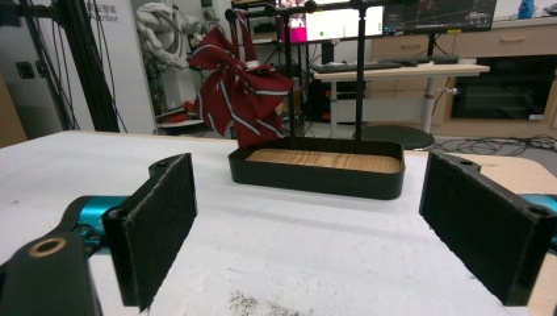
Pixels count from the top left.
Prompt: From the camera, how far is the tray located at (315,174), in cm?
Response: The camera is 30.3 centimetres from the tray located at (315,174).

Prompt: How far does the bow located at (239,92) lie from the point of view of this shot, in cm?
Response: I'd say 34.4 centimetres.

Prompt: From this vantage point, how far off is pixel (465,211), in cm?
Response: Pixel (465,211) sits about 8.1 centimetres away.

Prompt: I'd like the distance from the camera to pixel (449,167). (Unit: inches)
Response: Estimated at 3.4 inches.

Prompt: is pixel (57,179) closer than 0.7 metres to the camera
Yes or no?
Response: yes

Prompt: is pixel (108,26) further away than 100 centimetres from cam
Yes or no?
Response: yes

